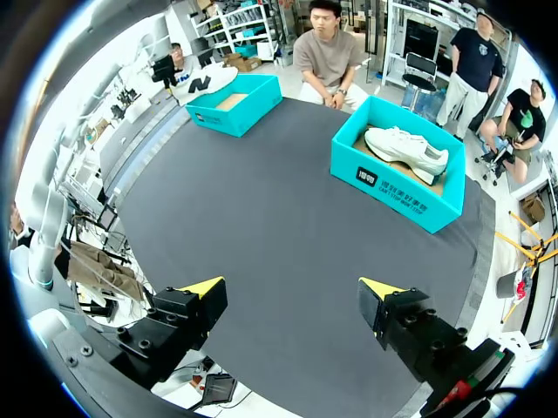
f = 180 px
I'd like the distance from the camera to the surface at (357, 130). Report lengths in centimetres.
About 53.1 centimeters.
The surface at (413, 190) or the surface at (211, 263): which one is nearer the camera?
The surface at (413, 190).
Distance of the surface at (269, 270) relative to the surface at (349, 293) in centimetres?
About 20.8 centimeters.
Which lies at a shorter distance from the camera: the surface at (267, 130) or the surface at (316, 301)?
The surface at (316, 301).
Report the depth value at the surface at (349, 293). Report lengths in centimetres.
About 40.0 centimeters.
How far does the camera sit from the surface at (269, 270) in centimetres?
About 45.1 centimeters.
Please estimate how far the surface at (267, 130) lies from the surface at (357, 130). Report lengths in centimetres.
About 34.3 centimeters.
